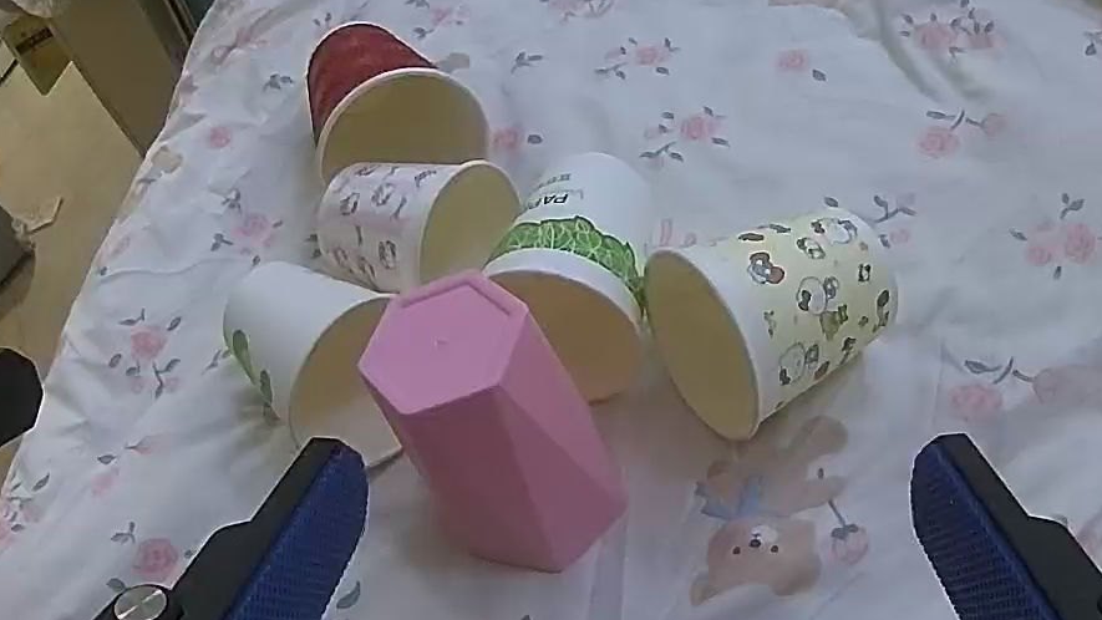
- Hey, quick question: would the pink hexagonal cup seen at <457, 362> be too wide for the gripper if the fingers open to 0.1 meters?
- no
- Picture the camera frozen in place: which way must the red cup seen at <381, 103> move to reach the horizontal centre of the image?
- right
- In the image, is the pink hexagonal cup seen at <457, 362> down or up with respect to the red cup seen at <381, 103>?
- down
